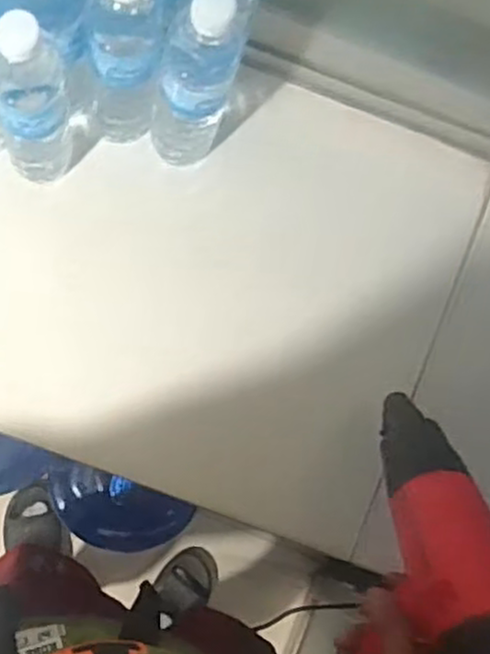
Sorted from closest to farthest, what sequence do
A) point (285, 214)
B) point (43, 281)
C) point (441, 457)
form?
point (441, 457)
point (43, 281)
point (285, 214)

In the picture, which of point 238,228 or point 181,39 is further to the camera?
point 238,228

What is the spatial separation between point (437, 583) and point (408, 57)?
1.721 feet

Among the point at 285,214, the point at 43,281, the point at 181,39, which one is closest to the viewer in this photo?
the point at 181,39

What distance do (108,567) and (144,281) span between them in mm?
1068

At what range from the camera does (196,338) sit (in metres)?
0.807

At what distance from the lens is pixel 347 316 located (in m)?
0.834

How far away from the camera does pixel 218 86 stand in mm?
660

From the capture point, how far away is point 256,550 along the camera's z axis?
1.647 m

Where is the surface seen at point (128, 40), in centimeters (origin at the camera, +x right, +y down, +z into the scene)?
(-9.9, -22.2, 63.9)

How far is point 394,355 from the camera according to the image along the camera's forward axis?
2.706ft

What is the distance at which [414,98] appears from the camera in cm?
84.1

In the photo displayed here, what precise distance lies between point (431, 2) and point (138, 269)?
14.30 inches

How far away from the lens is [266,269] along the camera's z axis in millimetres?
826

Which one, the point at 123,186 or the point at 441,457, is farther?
the point at 123,186

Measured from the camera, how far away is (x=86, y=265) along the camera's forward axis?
2.524 ft

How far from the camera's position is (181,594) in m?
1.554

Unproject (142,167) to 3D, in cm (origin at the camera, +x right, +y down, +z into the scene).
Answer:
(-10.8, -15.5, 78.6)

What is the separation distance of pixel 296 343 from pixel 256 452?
0.124 meters

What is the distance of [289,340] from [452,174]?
229 millimetres

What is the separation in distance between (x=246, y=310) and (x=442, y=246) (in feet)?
0.680

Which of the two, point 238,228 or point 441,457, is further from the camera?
point 238,228

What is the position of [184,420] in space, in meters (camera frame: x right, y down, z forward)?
(-0.066, 0.102, 0.795)
